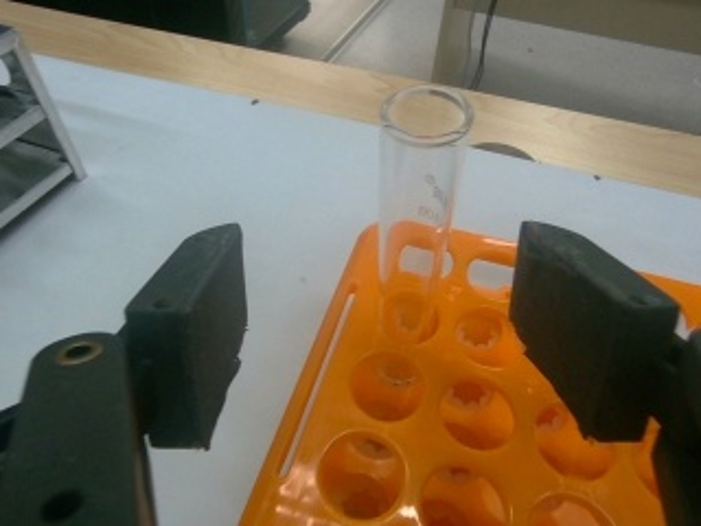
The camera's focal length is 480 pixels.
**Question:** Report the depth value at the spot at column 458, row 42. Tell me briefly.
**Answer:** About 136.4cm.

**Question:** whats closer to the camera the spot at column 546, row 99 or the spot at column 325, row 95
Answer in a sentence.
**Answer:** That's the spot at column 325, row 95.

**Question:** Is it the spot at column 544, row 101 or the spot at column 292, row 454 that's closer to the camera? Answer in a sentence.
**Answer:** It looks like the spot at column 292, row 454 is nearer.

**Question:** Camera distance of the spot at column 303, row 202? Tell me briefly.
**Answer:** Somewhere near 23.3cm.

